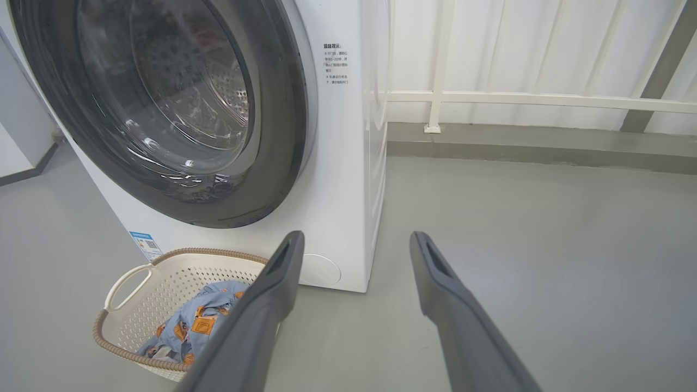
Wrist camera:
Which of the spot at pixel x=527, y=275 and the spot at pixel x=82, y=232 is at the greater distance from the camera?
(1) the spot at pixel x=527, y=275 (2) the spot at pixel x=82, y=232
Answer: 2
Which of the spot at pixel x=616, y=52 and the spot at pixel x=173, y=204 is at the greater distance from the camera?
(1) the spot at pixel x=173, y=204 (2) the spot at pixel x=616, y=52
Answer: 2
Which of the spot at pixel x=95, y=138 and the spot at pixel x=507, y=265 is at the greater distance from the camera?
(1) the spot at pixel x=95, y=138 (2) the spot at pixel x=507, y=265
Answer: 2
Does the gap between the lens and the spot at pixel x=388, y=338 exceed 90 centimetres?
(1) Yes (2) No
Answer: 2
